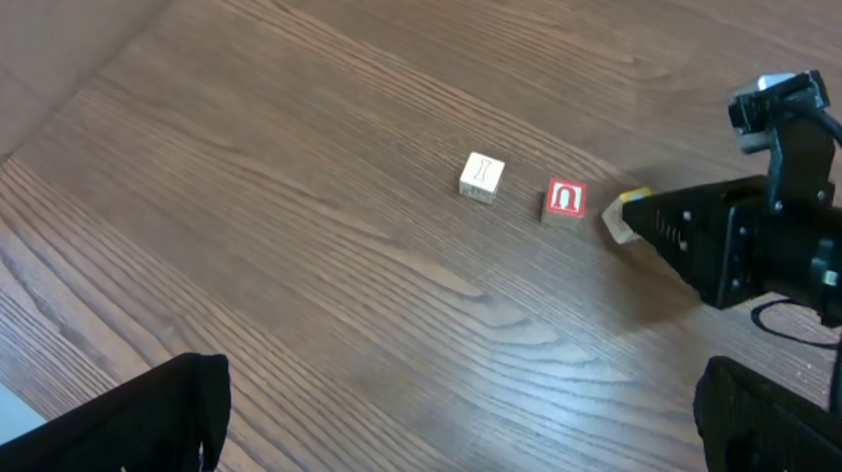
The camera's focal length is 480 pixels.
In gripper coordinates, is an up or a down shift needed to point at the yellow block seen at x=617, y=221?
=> Go down.
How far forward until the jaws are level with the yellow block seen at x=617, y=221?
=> Close to 278 mm.
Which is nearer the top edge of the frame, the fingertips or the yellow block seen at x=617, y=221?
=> The yellow block seen at x=617, y=221 is closer to the top edge than the fingertips.
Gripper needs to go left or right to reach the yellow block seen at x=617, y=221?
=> Right, that's it.
